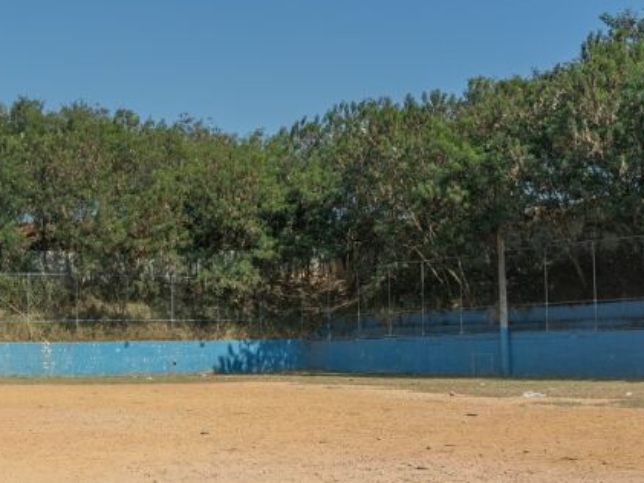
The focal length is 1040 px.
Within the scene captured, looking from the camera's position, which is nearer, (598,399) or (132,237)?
(598,399)

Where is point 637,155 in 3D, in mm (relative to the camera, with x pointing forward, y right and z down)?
(40113, 11899, -3261)

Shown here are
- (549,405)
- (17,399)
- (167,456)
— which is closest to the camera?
(167,456)

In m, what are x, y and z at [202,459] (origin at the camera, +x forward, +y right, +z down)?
(14.79, -1.71, 3.12)

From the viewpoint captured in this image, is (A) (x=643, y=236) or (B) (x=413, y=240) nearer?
(A) (x=643, y=236)

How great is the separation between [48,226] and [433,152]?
20.1m

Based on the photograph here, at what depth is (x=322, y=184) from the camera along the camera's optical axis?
2065 inches

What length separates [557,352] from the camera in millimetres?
44996

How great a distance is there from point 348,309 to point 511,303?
1094cm

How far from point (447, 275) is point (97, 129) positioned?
20.1 metres

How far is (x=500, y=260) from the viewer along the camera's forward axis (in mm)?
47630

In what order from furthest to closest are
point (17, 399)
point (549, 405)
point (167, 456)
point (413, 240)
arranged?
point (413, 240)
point (17, 399)
point (549, 405)
point (167, 456)

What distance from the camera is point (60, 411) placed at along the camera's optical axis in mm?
24511

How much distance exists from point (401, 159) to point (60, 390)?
782 inches

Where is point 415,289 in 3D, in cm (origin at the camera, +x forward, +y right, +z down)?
(5202, 462, 240)

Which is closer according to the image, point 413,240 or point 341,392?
point 341,392

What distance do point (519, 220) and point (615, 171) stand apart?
18.3ft

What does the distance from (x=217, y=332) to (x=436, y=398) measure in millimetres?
27219

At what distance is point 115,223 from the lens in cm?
5069

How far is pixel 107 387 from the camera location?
3795 cm

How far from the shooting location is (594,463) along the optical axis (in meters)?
13.8

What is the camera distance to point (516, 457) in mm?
14596

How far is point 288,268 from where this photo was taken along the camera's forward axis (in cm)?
5640
